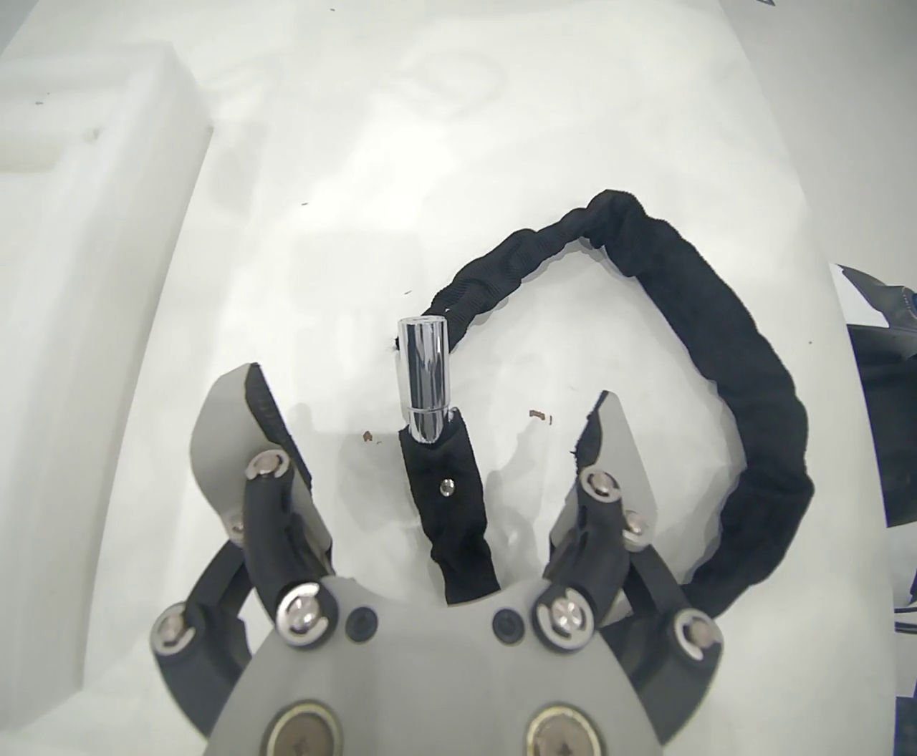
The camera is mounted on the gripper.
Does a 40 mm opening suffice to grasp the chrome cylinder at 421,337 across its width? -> yes
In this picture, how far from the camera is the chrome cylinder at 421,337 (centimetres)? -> 12.1 cm
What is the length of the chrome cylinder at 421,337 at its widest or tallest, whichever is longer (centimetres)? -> 4.9 cm
